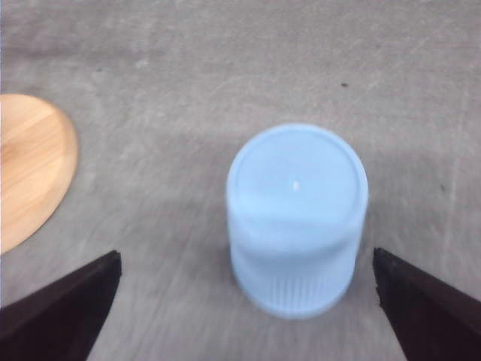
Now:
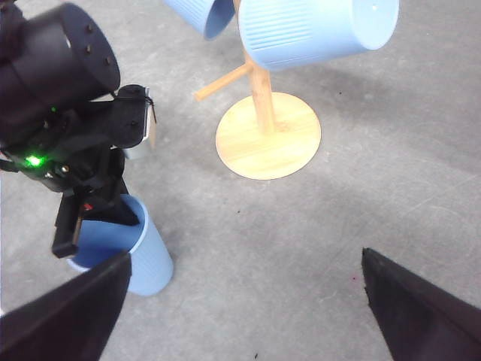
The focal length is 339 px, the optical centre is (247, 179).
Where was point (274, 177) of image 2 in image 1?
[5, 250]
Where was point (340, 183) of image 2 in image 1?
[118, 221]
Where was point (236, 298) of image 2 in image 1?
out of view
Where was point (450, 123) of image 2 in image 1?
[261, 72]
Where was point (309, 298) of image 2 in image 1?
out of view
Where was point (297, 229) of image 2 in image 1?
hidden
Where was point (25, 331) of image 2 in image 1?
on the gripper
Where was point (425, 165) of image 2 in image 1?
[240, 146]
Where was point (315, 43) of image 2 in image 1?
out of view
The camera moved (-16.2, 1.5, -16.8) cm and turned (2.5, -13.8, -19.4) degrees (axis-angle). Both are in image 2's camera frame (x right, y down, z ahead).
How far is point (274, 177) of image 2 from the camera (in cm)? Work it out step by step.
In image 1: (5, 250)
Lens distortion: small
Corrected for the turn = (5, 250) rotated by (-2.5, 13.8, 19.4) degrees = (100, 194)
Shift in x = 100 − 274 = -174 px
Pixels from centre = 100 − 247 = -147 px
Depth = (focal length × move right − pixels from centre × move ahead) / shift = (339 × (-16.2) − (-147) × (-16.8)) / (-174) = (-5491.8 − 2469.6) / (-174) = -7961.4 / (-174) = 45.8 cm
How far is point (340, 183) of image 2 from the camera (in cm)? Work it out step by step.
In image 1: (118, 221)
Lens distortion: small
Corrected for the turn = (118, 221) rotated by (-2.5, 13.8, 19.4) degrees = (195, 203)
Shift in x = 195 − 340 = -145 px
Pixels from centre = 195 − 247 = -52 px
Depth = (focal length × move right − pixels from centre × move ahead) / shift = (339 × (-16.2) − (-52) × (-16.8)) / (-145) = (-5491.8 − 873.6) / (-145) = -6365.4 / (-145) = 43.9 cm
